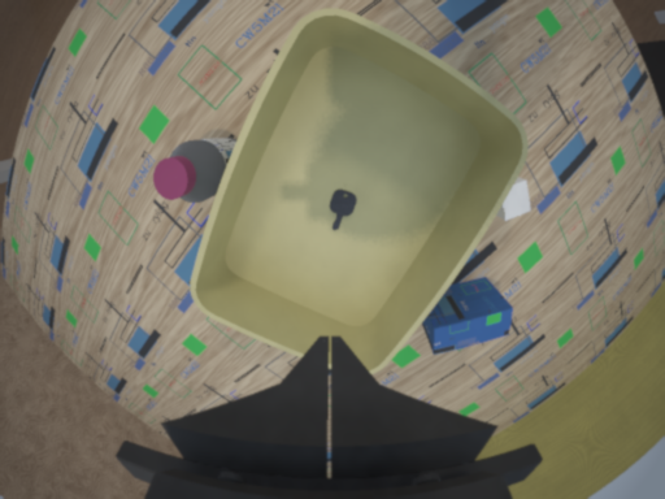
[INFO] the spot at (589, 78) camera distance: 0.208 m
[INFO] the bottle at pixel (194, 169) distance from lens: 0.178 m
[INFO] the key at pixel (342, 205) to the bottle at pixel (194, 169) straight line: 0.151 m
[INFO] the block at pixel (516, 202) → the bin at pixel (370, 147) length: 0.160 m
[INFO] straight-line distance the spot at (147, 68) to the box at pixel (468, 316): 0.446 m
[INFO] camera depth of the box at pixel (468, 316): 0.261 m
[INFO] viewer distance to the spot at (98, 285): 0.341 m
